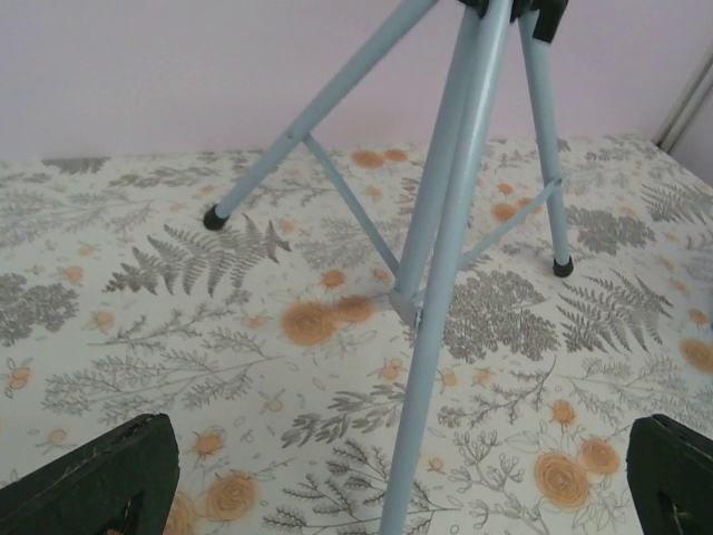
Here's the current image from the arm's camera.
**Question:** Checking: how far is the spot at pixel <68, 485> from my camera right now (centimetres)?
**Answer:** 6.9 centimetres

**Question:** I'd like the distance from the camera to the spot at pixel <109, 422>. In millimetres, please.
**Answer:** 320 millimetres

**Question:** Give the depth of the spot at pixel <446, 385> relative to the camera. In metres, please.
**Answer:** 0.370 metres

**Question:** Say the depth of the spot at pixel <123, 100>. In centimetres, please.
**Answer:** 48.9 centimetres

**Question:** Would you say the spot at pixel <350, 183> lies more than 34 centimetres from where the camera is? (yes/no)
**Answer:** yes

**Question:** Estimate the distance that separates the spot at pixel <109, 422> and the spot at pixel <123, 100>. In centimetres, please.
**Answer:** 32.1 centimetres

